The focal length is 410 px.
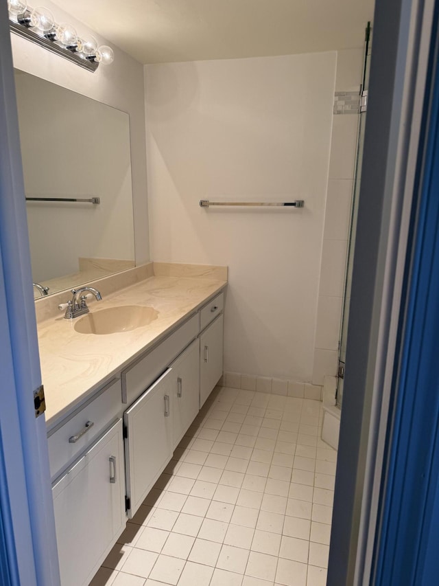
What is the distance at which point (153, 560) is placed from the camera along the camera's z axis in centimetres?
159

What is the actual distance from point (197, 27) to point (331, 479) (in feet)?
7.83

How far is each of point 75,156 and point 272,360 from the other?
182cm

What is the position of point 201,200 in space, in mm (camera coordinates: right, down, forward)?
(-122, -624, 2732)

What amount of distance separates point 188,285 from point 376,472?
6.98 feet

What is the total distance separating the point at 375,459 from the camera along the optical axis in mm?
582

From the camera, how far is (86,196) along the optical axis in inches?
87.5

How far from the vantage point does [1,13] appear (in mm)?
682

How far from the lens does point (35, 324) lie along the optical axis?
0.84 m

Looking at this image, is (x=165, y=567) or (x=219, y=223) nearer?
(x=165, y=567)

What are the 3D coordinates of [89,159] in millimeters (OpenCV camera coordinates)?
(-709, -730, 2213)

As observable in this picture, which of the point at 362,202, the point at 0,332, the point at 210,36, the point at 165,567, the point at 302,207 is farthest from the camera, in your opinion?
the point at 302,207

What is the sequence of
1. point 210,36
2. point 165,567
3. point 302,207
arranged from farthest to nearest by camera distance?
point 302,207 → point 210,36 → point 165,567

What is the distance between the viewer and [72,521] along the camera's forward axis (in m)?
1.22

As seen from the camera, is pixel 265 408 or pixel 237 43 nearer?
pixel 237 43

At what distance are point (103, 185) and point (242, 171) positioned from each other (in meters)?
0.89

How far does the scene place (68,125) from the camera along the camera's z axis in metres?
2.01

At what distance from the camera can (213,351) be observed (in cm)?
267

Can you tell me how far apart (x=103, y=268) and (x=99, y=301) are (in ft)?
0.85

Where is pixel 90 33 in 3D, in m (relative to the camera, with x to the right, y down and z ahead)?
(-0.66, -1.32, 2.06)

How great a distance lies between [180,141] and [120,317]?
1292 millimetres

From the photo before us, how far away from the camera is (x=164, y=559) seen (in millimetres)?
1599

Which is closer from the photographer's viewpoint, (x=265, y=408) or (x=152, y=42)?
(x=152, y=42)
